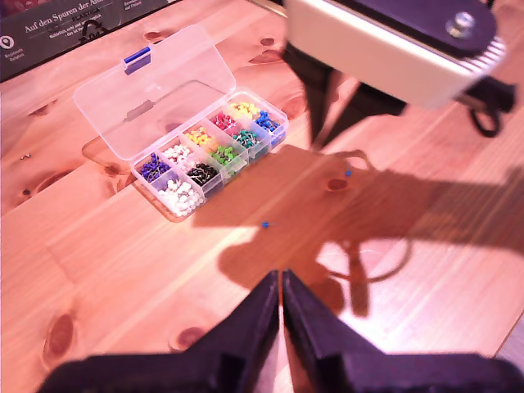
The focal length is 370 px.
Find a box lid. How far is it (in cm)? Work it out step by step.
Location: (160, 89)
Edges: (95, 129), (219, 54)
Apparent size = sqrt((219 - 95)^2 + (129 - 54)^2) = 145 px
Real size ≈ 13.2 cm
Distance = focal length * real size / apparent size = 370 * 13.2 / 145 = 33.7 cm
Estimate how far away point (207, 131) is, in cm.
32.4
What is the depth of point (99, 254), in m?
0.272
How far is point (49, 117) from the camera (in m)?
0.352
